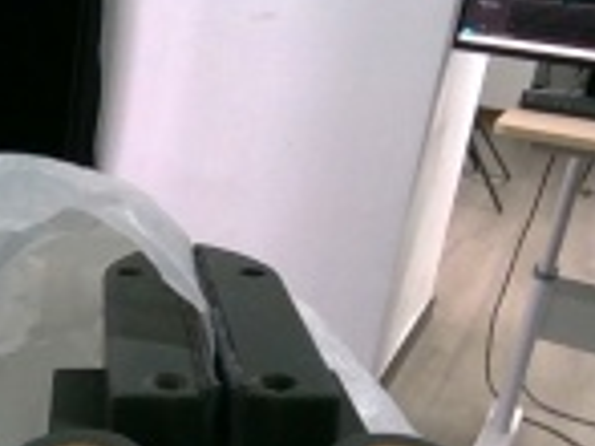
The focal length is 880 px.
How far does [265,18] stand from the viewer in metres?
1.858

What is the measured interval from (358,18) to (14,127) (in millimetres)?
718

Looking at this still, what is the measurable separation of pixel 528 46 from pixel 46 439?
6.069 ft

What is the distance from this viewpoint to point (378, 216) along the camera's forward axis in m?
1.902

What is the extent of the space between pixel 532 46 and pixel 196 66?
0.657m

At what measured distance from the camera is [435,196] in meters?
2.162

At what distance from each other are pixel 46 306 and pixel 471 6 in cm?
179.5

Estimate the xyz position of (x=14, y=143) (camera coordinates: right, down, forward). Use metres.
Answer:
(-0.520, -0.148, 1.568)

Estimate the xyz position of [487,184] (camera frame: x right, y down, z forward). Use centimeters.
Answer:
(85.1, -17.3, 439.4)

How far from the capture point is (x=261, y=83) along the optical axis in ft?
6.193

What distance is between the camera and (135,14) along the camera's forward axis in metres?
1.905

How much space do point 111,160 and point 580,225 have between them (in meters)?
2.530

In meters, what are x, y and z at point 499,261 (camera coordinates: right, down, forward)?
(0.688, 0.141, 3.325)

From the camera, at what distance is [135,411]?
0.077 meters

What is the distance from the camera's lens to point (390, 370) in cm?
218.2

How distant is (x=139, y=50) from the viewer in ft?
6.297

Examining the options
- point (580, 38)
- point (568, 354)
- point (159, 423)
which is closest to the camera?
point (159, 423)

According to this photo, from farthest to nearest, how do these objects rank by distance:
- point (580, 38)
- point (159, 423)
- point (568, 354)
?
point (568, 354) → point (580, 38) → point (159, 423)

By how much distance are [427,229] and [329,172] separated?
36.7cm

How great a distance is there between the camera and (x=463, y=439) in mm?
1982

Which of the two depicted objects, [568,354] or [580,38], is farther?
[568,354]

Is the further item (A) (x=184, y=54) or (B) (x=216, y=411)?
(A) (x=184, y=54)
